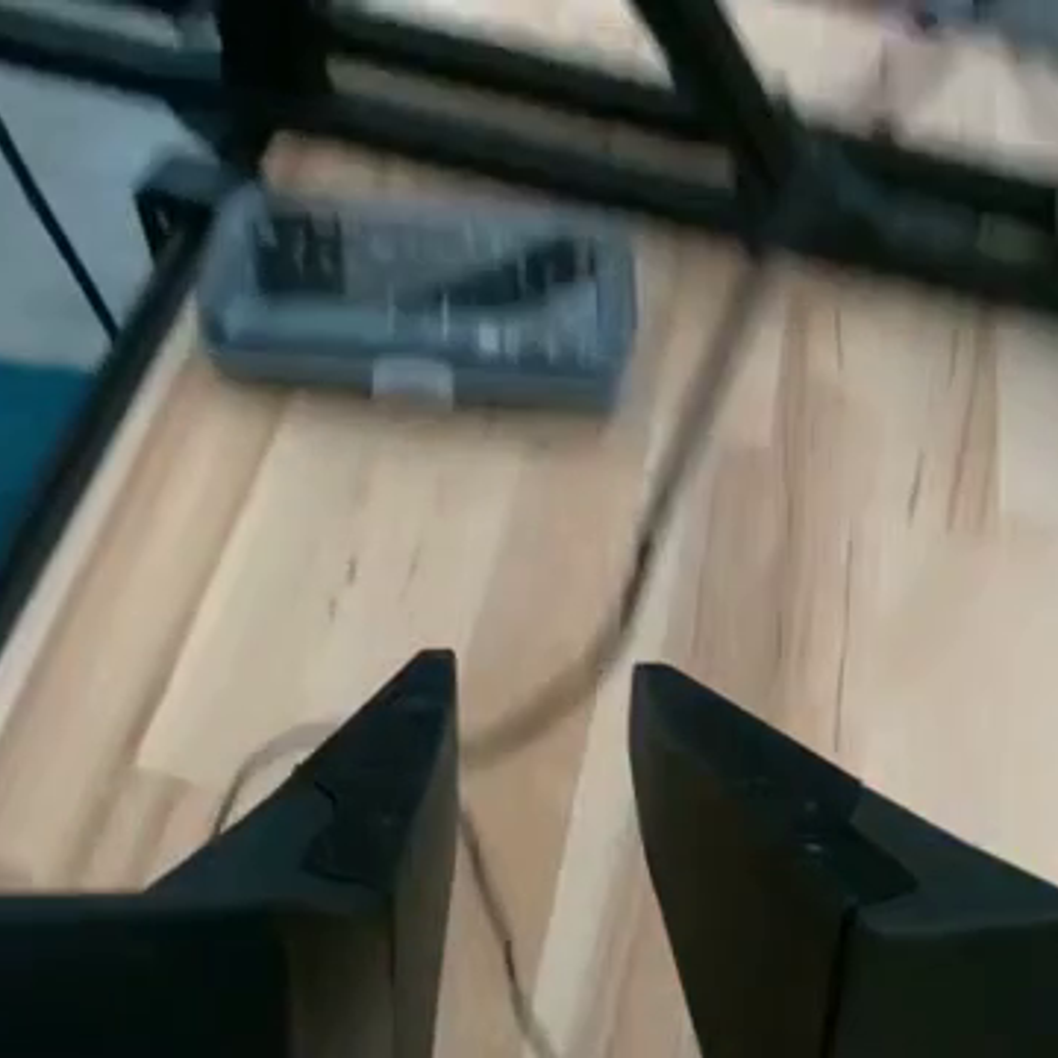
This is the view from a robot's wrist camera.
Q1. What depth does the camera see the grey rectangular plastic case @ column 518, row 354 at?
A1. 335 millimeters

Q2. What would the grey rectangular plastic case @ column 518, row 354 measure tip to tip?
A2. 154 millimeters

